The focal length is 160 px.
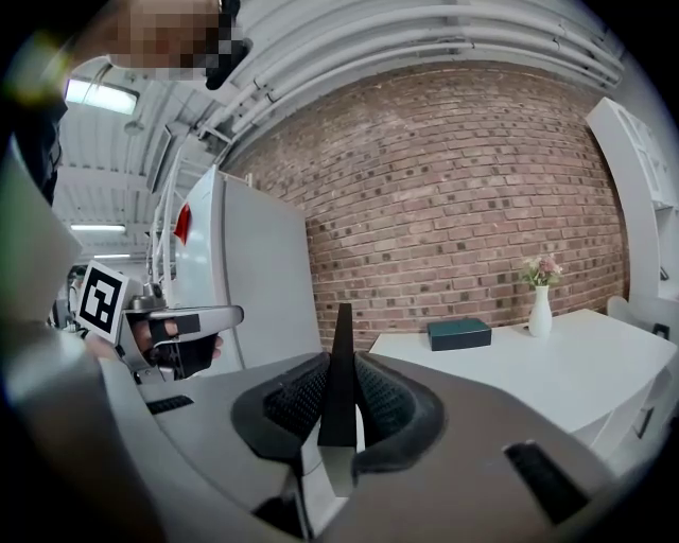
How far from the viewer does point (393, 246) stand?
80.9cm

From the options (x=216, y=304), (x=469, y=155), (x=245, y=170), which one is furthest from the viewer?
(x=245, y=170)

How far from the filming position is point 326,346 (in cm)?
99.9

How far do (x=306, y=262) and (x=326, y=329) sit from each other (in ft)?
1.447

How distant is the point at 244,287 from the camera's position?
53.5cm

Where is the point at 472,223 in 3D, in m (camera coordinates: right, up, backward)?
(0.628, 0.236, -0.644)

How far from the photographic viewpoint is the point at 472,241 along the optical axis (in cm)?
65.0

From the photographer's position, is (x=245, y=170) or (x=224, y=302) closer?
(x=224, y=302)

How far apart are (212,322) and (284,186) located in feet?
3.961

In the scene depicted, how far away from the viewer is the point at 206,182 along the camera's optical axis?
17.10 inches

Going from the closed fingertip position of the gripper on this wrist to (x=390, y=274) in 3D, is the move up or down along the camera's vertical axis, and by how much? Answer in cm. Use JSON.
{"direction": "up", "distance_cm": 4.1}

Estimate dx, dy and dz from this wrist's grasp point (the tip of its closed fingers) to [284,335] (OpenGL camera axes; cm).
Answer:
(-25.9, -23.9, -57.9)

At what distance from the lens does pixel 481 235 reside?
63.1 cm

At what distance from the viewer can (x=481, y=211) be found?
2.040ft

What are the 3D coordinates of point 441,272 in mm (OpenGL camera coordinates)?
(481, -1, -718)

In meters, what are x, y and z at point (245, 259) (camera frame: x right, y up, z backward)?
(-0.365, 0.047, -0.550)

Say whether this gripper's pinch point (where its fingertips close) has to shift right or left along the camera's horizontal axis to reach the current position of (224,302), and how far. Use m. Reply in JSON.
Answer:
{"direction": "left", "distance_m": 0.381}

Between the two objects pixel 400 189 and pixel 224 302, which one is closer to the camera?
pixel 224 302

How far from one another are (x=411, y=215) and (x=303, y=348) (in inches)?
34.82

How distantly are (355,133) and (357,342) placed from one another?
131.5 cm

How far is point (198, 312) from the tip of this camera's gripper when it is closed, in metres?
0.155

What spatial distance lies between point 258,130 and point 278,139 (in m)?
0.446

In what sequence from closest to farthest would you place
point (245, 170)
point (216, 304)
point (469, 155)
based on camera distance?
point (216, 304) < point (469, 155) < point (245, 170)

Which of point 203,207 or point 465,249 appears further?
point 465,249

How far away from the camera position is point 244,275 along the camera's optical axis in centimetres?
54.2

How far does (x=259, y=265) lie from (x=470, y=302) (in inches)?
38.46

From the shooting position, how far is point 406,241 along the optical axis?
779 millimetres
